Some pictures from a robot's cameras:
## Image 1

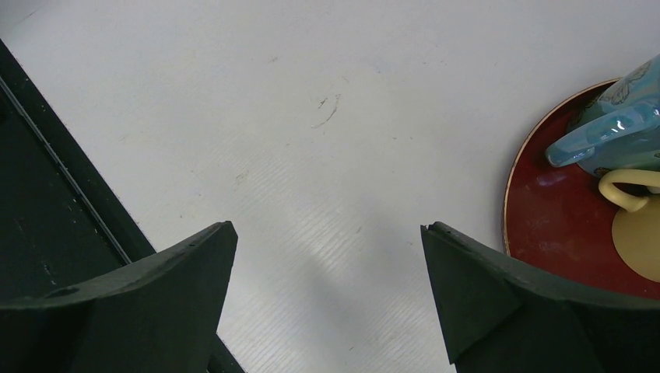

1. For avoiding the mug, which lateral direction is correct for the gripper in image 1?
left
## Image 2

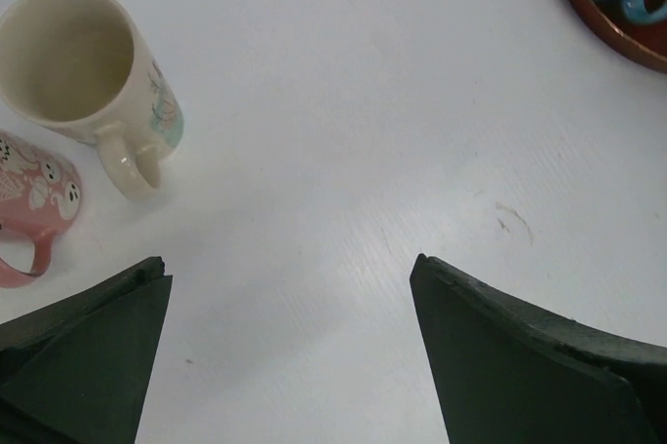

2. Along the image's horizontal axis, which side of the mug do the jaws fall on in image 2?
right
